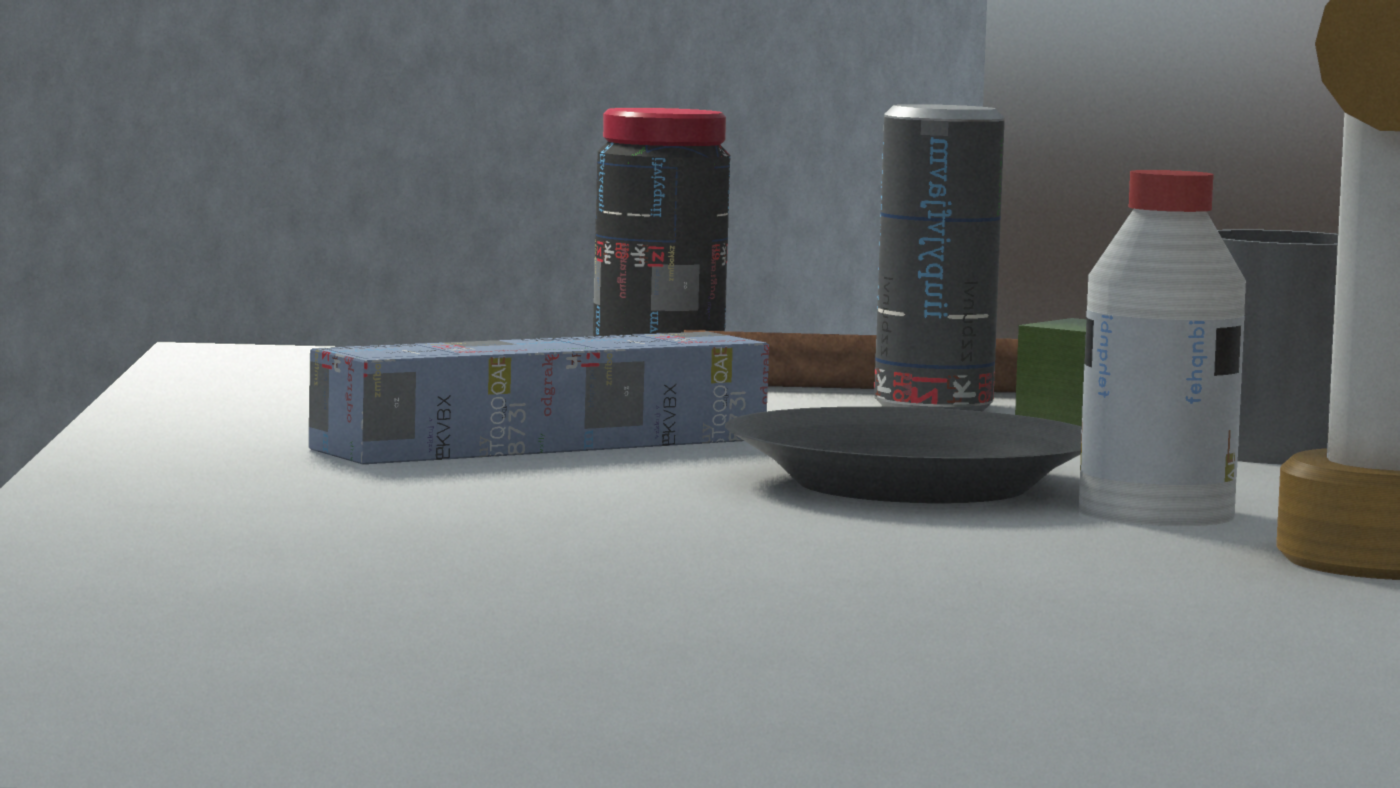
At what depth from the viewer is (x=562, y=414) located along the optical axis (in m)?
1.437

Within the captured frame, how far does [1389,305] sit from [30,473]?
50.2 cm

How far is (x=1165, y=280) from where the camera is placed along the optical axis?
4.225 feet

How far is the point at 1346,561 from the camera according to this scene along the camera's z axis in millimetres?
1199

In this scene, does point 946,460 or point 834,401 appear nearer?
point 946,460

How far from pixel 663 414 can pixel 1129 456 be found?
0.237 m

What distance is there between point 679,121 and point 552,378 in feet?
0.928

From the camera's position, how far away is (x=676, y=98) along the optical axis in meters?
6.040

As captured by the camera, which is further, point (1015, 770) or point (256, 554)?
point (256, 554)

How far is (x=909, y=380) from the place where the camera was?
158.8 centimetres

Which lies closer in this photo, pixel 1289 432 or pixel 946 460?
pixel 946 460

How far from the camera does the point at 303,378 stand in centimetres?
165.4

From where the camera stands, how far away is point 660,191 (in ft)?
5.524

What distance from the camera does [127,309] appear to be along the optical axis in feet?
16.428

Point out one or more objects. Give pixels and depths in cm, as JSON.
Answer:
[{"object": "plate", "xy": [911, 440], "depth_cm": 142.7}, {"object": "can", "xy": [939, 256], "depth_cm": 157.8}]

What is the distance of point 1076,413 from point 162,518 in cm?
44.2

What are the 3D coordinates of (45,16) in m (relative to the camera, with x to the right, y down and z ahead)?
(-0.873, -0.504, 4.826)

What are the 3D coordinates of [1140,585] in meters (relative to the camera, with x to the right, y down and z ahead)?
(0.143, 0.062, 1.174)
